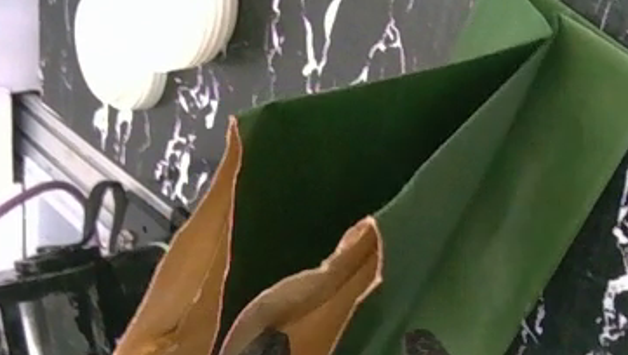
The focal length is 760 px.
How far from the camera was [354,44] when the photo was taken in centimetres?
41.5

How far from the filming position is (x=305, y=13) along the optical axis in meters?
0.441

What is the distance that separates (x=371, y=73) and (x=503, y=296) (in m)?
0.139

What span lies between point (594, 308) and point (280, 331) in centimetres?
21.2

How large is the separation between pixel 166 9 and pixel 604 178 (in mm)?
290

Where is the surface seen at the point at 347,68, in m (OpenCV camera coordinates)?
(0.019, -0.058, 0.420)

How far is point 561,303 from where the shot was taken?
333 millimetres

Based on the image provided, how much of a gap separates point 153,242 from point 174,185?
2.22 inches

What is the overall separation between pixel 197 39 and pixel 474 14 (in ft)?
0.638

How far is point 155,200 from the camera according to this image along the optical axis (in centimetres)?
60.3

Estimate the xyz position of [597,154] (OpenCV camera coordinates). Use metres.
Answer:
(0.117, -0.010, 0.305)

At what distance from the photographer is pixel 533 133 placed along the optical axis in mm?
319

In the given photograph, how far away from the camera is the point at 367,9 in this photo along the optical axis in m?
0.404

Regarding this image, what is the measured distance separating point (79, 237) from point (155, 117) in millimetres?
205

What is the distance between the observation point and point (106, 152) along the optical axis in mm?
656

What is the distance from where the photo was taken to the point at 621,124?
29.6 centimetres

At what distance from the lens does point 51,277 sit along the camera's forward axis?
1.562 ft

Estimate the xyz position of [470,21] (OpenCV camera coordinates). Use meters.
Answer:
(0.072, -0.071, 0.349)
